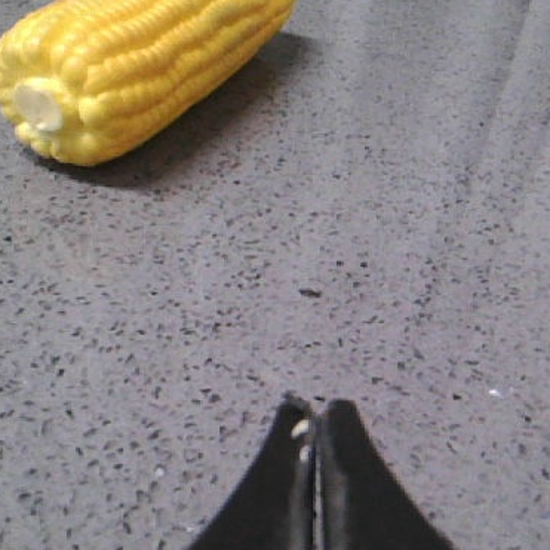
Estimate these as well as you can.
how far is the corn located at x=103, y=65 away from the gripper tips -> 14.3 cm.
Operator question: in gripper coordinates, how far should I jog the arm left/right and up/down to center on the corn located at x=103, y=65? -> Left by 6.1 cm / up by 4.8 cm.
